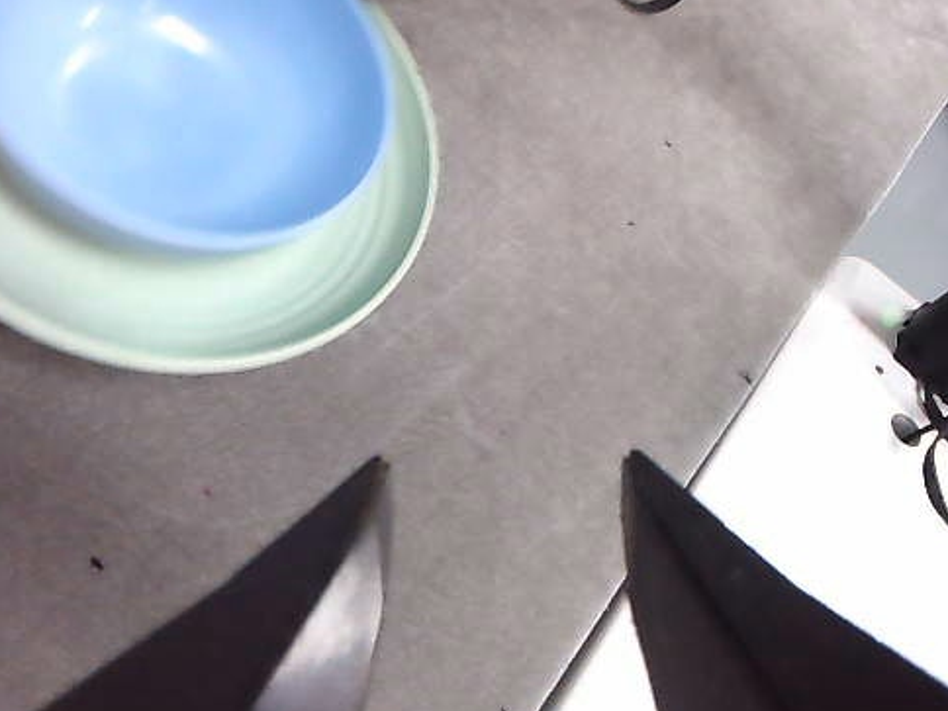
[request] Along the approach direction, how far is the green plate at (106, 304) past the fingertips? Tell me briefly.
[reply] That'd be 19.5cm.
[request] Along the approach direction, how far is the blue bowl at (175, 65) past the fingertips? Tell me briefly.
[reply] That'd be 26.8cm.
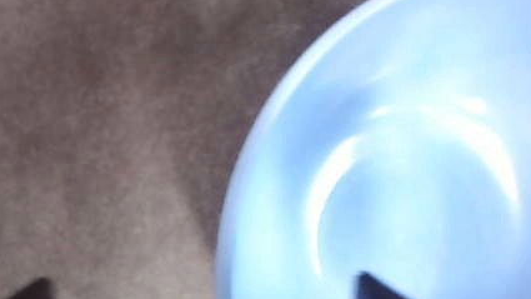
[request] Along the approach direction, how far is the blue bowl at (419, 154) past the fingertips? Tell me briefly.
[reply] That'd be 5.5cm.
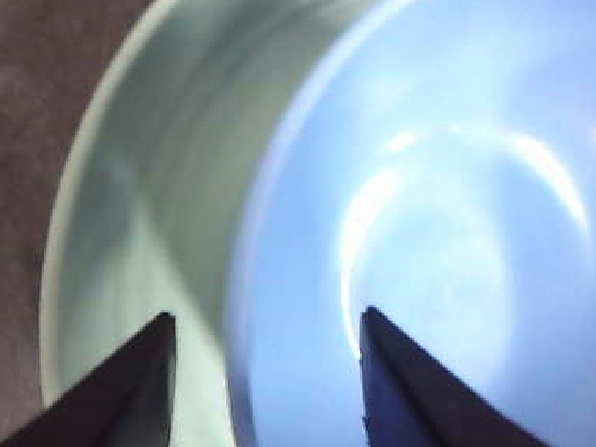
[request] Along the approach direction, how far is the blue bowl at (516, 166) past the fingertips? Tell me briefly.
[reply] That'd be 6.0cm.
